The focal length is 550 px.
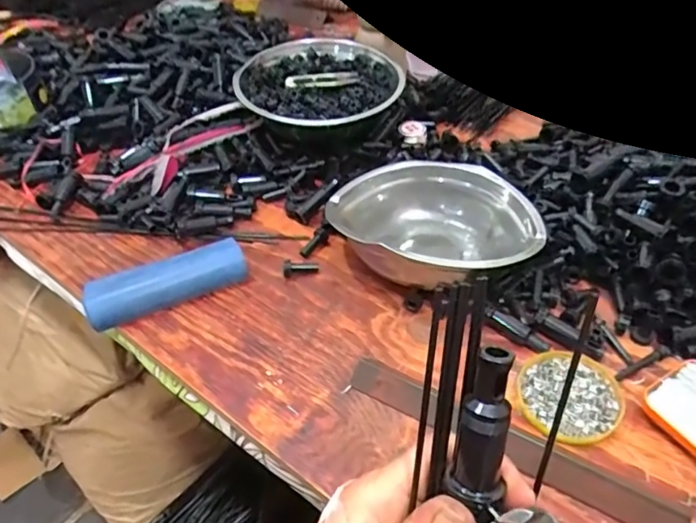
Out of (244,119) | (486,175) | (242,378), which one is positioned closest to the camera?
(242,378)

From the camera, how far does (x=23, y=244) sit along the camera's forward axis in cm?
65.6

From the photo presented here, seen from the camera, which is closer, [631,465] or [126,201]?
[631,465]

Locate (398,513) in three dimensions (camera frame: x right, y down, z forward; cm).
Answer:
(2.1, 10.6, 23.0)

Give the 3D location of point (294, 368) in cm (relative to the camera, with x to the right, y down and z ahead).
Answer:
(-5.0, 10.0, 51.1)

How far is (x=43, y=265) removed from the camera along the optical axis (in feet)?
2.117

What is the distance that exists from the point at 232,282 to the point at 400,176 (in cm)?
22.7

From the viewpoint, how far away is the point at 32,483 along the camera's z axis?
123.9cm

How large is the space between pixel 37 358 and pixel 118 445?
213 millimetres

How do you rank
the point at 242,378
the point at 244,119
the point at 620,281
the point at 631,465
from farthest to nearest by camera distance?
1. the point at 244,119
2. the point at 620,281
3. the point at 242,378
4. the point at 631,465

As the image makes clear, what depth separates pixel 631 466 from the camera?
42.4 cm

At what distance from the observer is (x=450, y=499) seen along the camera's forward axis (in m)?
0.213

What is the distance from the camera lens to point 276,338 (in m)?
0.538

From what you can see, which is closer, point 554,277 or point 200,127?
point 554,277

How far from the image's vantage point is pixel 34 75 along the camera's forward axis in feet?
2.965

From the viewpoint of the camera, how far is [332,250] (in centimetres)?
62.3

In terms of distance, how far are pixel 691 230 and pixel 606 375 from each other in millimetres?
186

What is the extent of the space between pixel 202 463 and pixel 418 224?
0.707 metres

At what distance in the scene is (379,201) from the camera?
2.057 ft

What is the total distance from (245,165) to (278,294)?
0.219m

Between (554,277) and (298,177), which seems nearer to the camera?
(554,277)

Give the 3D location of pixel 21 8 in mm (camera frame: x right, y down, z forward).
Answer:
(-728, -564, 1216)

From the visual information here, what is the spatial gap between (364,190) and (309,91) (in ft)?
0.757
